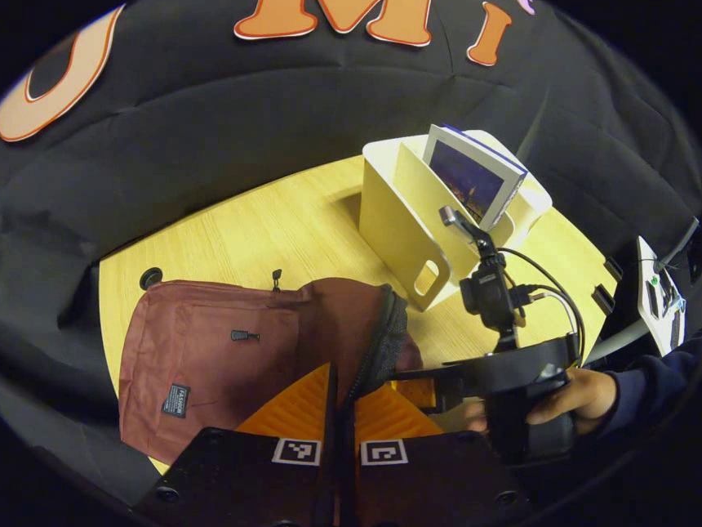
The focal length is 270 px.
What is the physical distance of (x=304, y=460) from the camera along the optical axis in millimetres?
55

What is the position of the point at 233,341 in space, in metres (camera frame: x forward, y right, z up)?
(0.264, -0.133, -0.102)

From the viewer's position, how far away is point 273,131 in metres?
0.414

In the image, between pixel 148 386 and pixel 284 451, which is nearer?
pixel 284 451

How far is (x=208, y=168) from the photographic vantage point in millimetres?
407

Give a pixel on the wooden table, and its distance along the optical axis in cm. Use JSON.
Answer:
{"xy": [270, 229], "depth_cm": 49.8}

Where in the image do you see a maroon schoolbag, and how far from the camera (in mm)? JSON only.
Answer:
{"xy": [205, 368], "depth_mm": 239}

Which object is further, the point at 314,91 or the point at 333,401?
the point at 314,91

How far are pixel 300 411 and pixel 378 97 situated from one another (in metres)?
0.598

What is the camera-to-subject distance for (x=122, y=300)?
1.217 feet

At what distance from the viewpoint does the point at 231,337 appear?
0.868ft

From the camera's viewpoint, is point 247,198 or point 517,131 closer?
point 247,198

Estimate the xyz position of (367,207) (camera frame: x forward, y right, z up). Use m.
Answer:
(0.434, 0.029, 0.109)

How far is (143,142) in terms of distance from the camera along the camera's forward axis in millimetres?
268

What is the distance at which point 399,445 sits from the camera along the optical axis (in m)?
0.064

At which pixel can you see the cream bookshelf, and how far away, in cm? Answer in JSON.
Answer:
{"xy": [401, 229], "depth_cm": 37.4}

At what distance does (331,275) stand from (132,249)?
1.514ft

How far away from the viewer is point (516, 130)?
0.755m

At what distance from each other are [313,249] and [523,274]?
46.0 cm

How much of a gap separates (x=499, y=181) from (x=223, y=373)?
451 millimetres
